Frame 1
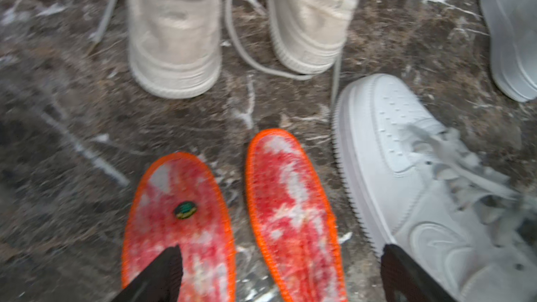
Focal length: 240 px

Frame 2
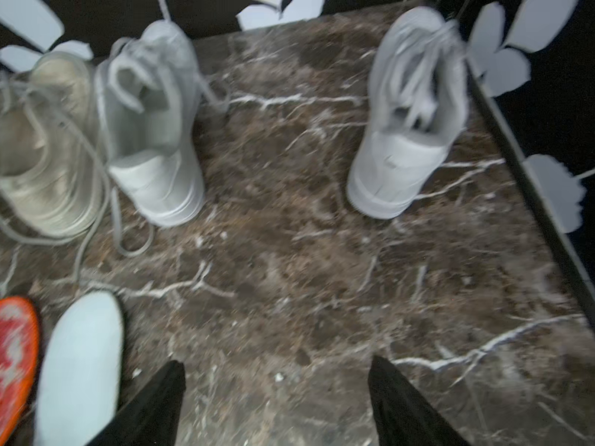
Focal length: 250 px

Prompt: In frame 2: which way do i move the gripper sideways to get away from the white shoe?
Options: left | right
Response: right

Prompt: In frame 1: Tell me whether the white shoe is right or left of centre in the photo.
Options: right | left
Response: right

